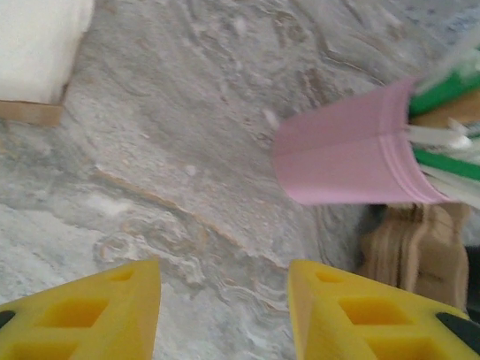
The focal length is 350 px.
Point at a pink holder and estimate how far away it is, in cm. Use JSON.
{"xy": [343, 152], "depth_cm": 28.9}
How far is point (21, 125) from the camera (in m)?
0.268
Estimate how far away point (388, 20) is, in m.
0.517
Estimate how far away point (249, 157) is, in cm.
36.3
